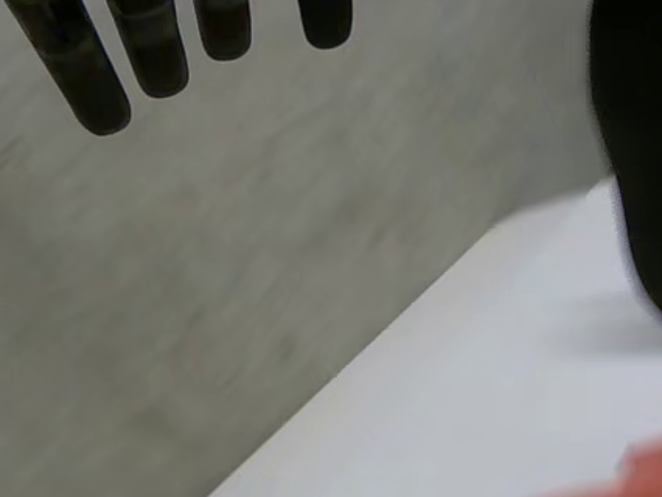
Out of pixel (443, 45) and pixel (254, 300), the one further from the camera is pixel (443, 45).
Pixel (334, 249) has a depth from the camera of 82.2 cm.
Of pixel (296, 17) and pixel (655, 396), the one with the larger depth is pixel (296, 17).
The distance separating pixel (296, 17) and pixel (443, 45) is roughly 27.9 cm.
The depth of pixel (260, 289) is 75.3 cm.
From the lens, pixel (103, 345) is about 64.4 cm away.
